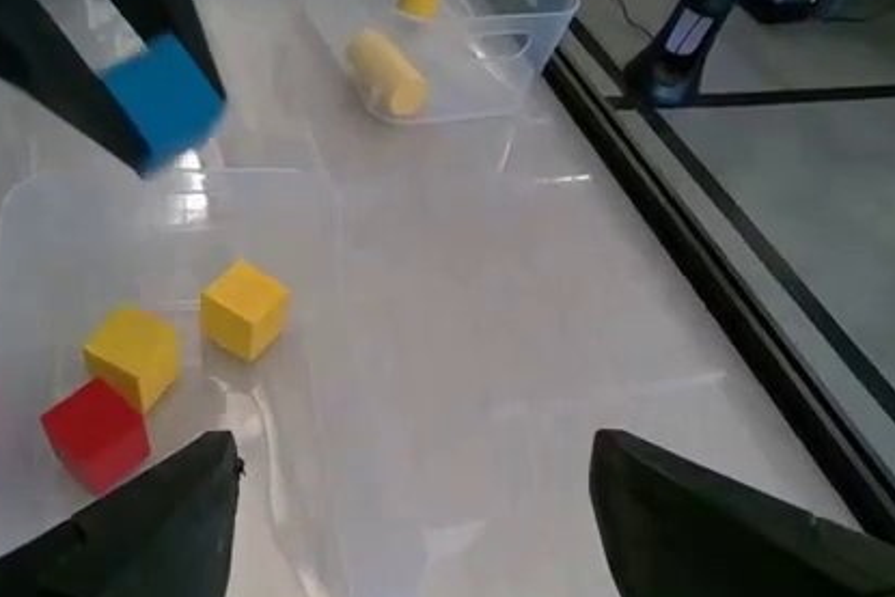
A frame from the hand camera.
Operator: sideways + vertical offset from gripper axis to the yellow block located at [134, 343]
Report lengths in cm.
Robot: 10.1 to the left / 4.5 down
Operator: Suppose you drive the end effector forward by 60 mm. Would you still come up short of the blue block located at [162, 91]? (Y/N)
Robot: Y
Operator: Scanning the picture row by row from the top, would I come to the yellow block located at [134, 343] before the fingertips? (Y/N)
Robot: Y
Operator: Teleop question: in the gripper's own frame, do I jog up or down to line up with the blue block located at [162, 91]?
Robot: up
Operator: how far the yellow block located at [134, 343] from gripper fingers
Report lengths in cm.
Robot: 21.8
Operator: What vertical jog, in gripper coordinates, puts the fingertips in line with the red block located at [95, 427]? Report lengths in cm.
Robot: 6.7 down
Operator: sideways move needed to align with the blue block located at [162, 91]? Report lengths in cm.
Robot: 6.8 to the left
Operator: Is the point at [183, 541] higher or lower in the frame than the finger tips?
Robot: lower
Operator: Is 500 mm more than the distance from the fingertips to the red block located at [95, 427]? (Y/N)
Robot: Y
